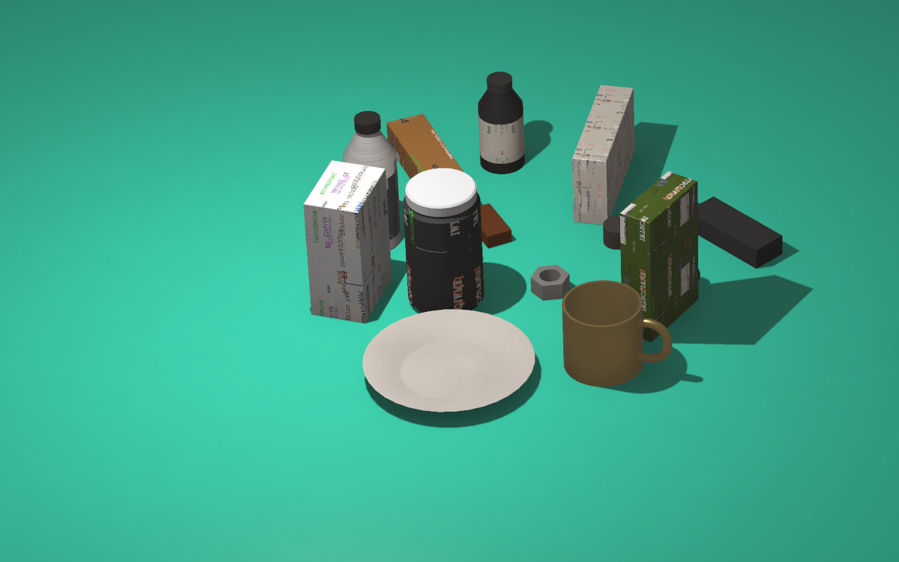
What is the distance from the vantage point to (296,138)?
4809mm

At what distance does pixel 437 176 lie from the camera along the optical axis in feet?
14.61

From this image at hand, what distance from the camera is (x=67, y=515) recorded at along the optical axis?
4.23 m

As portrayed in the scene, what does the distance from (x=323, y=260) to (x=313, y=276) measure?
2.7 cm

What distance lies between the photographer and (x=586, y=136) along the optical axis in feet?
15.17

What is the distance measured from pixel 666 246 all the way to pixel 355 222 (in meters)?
0.34

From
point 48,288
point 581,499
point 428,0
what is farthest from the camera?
point 428,0

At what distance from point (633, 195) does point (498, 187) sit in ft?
0.53

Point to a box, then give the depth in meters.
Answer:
(662,249), 4.391 meters

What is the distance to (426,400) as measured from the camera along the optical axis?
4354mm

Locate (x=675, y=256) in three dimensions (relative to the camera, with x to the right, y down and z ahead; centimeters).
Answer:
(25.0, -2.7, 442.2)

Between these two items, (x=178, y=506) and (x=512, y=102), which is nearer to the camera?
(x=178, y=506)

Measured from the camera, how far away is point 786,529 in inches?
163.88

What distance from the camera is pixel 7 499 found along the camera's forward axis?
4257 mm

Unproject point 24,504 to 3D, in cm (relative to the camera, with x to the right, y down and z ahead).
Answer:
(-45.3, 23.7, 424.8)

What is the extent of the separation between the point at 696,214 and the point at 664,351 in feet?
0.56

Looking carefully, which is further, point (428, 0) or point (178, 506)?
point (428, 0)

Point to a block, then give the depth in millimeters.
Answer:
(494, 227), 4604 millimeters

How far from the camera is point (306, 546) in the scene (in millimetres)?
4170
